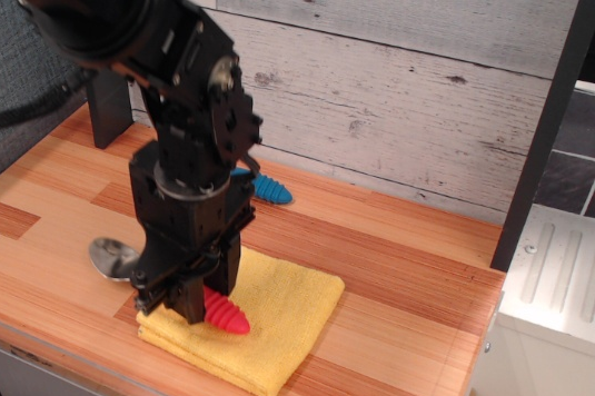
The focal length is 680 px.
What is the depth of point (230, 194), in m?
0.412
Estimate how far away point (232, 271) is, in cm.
42.9
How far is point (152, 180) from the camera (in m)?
0.363
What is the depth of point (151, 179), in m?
0.363
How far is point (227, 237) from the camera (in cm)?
41.2
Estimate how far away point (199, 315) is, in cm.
42.2
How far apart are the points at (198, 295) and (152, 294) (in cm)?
3.1
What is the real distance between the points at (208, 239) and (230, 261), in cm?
3.7
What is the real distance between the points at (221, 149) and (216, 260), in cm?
11.4
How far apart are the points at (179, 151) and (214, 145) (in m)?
0.018
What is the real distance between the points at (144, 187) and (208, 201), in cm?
3.8
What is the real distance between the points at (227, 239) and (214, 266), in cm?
3.0
